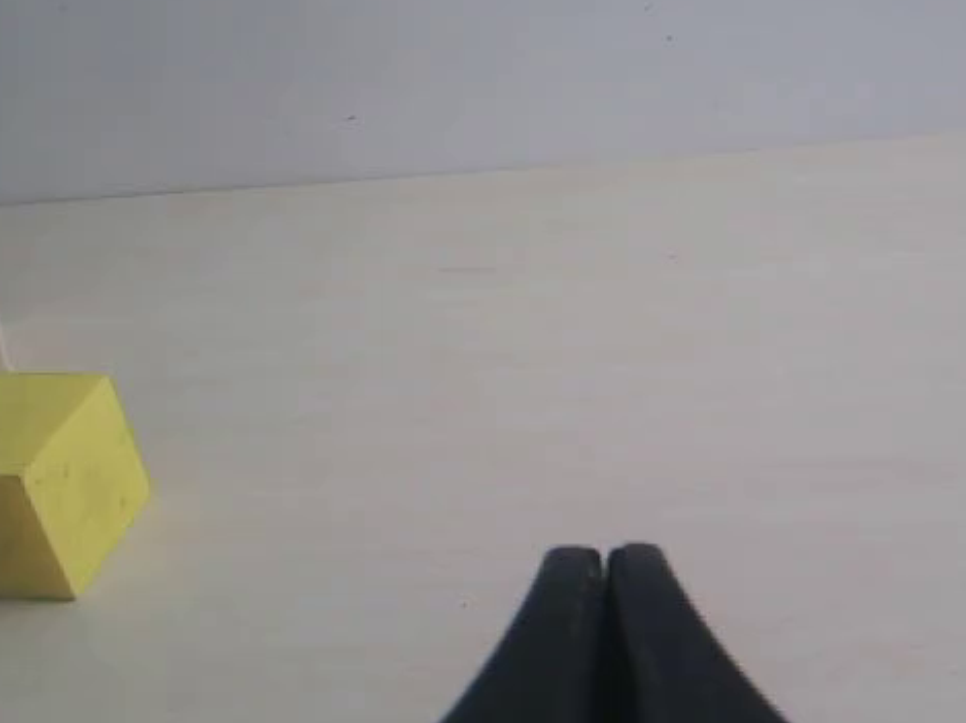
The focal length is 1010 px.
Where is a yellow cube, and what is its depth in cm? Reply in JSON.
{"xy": [29, 480], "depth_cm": 35.0}
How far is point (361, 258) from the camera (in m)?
0.593
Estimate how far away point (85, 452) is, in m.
0.378
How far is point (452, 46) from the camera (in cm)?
64.6
